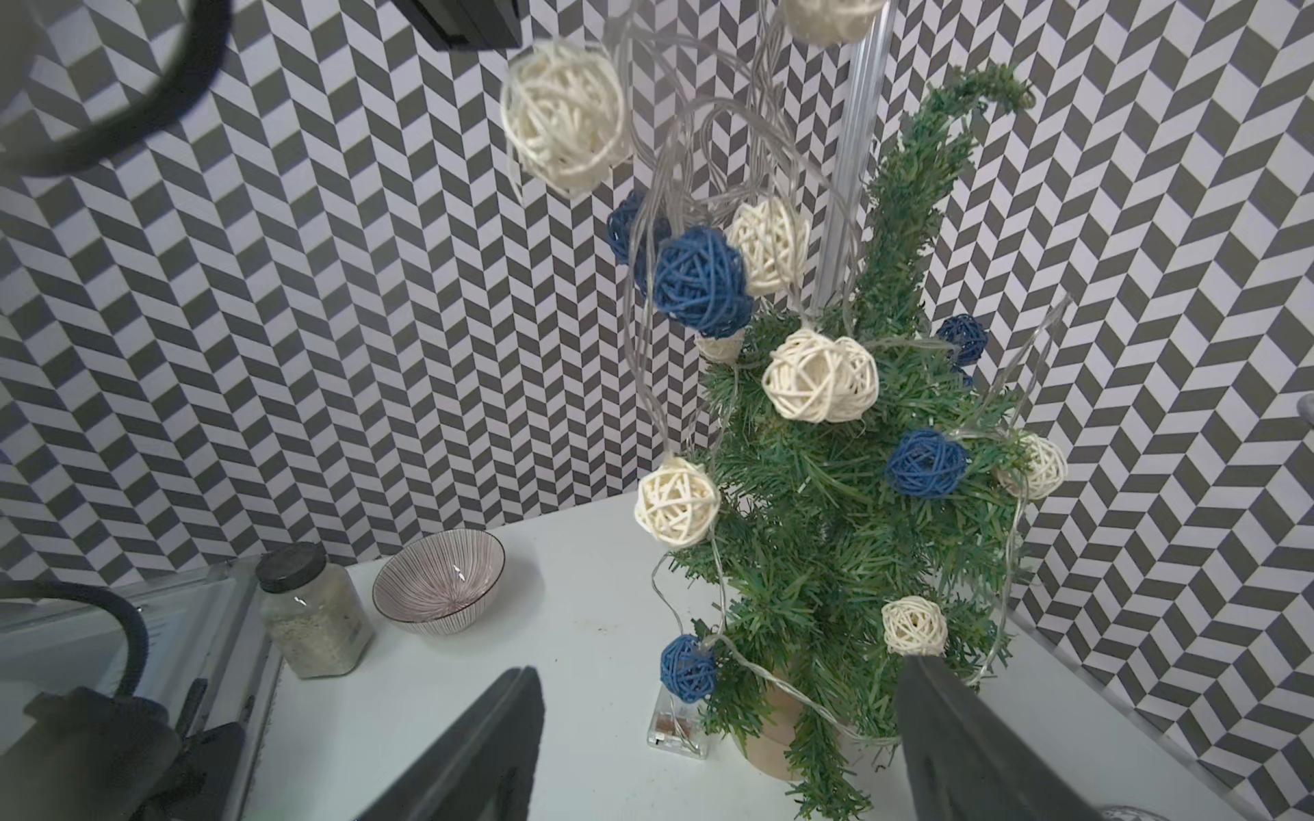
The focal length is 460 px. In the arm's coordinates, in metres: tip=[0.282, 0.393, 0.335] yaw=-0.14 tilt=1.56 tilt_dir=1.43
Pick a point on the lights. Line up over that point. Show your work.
Lights: pixel (818, 377)
Spot straight below the gripper: below the image
Gap right in the image: about 0.060 m
Gap up in the image: about 0.110 m
Image right, in the arm's axes = (cos(yaw), sin(yaw)) = (cos(-0.14), sin(-0.14)) = (0.990, -0.140)
Image up, in the arm's axes = (-sin(yaw), cos(yaw)) = (0.140, 0.990)
Move = gap right * image right + gap up * image up = 0.060 * (0.990, -0.140) + 0.110 * (0.140, 0.990) = (0.075, 0.100) m
Target = tip + move = (0.282, 0.393) + (0.075, 0.100) = (0.357, 0.493) m
Distance to move = sqrt(0.075^2 + 0.100^2) = 0.125 m
Lined up already (within 0.02 m)? 0.125 >= 0.02, so no
